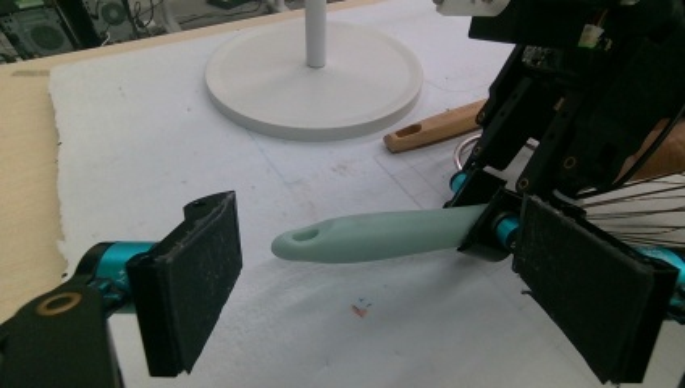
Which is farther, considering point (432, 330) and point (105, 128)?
point (105, 128)

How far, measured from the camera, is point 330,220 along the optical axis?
0.596 feet

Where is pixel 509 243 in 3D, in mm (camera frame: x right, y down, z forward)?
(79, 24, 165)

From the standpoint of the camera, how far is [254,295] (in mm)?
194

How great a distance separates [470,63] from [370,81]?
131 millimetres

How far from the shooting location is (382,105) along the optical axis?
302mm

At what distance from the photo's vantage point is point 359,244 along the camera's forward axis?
0.177m

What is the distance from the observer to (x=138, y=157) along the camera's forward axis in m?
0.263

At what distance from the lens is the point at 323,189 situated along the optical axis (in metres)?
0.248

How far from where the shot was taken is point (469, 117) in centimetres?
28.8

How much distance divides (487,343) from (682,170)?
0.120 m

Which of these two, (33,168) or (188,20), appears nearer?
(33,168)

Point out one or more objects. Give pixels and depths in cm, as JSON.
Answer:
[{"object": "wooden handle", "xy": [437, 126], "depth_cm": 27.8}]

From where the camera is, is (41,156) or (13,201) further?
(41,156)

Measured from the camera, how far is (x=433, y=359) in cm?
17.5

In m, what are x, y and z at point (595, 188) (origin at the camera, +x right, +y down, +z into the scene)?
(0.107, -0.002, 0.147)

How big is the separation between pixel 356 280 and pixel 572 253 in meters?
0.139

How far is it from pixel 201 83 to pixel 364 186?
0.650 ft
